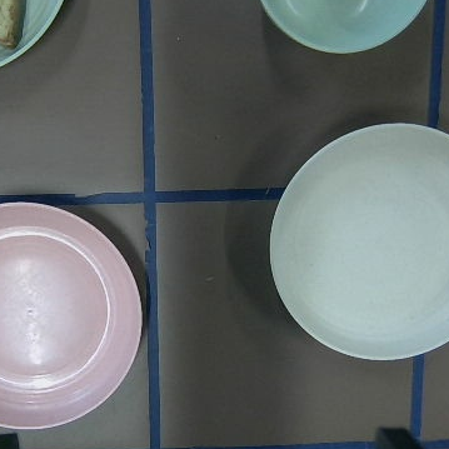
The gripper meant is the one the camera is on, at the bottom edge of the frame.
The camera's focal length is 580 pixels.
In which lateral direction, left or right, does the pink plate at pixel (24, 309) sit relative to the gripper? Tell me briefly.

For the pink plate at pixel (24, 309), it's left.

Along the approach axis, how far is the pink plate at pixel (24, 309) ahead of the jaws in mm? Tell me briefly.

353 millimeters in the pointing direction.

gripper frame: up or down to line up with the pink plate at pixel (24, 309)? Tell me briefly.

Go down.

